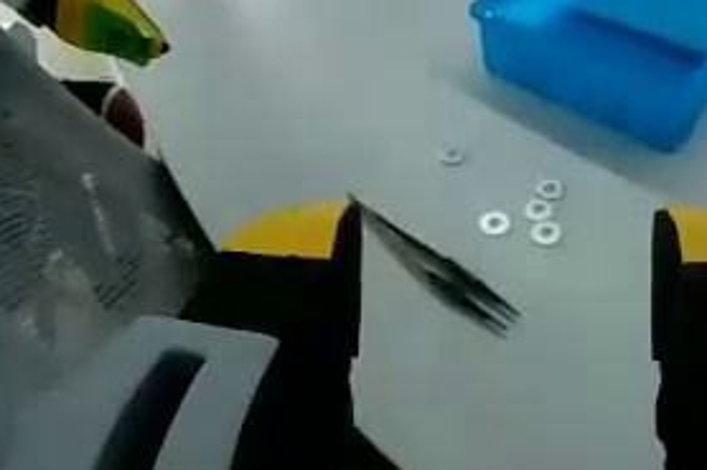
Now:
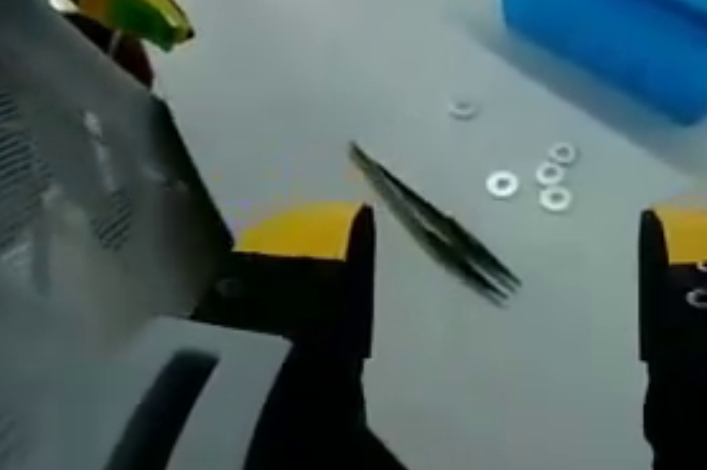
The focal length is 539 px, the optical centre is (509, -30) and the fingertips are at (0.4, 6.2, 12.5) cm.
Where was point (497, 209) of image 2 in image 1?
[491, 247]
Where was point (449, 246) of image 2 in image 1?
[448, 283]
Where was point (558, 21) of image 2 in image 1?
[538, 66]
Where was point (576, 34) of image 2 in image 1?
[556, 77]
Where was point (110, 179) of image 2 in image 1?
[111, 244]
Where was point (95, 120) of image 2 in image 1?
[94, 184]
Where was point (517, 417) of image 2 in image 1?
[525, 437]
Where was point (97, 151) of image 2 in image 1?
[99, 214]
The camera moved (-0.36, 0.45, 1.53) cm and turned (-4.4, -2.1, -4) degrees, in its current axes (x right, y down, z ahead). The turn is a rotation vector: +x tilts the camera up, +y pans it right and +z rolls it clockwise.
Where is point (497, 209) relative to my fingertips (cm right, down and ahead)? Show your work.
Match in image 1: (491, 247)
Lens distortion: too large to triangulate
Depth by eye ~ 24.6 cm
Right of the camera ~ -0.6 cm
Down from the camera ~ 11.8 cm
From the fingertips = (right, down, depth) - fingertips = (-0.6, 11.8, 24.6) - (0.4, 6.2, 12.5) = (-1.0, 5.6, 12.1) cm
Between the fingers? no
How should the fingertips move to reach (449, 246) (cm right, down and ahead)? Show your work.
Match in image 1: (448, 283)
Lens distortion: too large to triangulate
Depth by eye ~ 22.7 cm
Right of the camera ~ -2.8 cm
Down from the camera ~ 12.9 cm
From the fingertips = (right, down, depth) - fingertips = (-2.8, 12.9, 22.7) - (0.4, 6.2, 12.5) = (-3.2, 6.7, 10.2) cm
Between the fingers? no
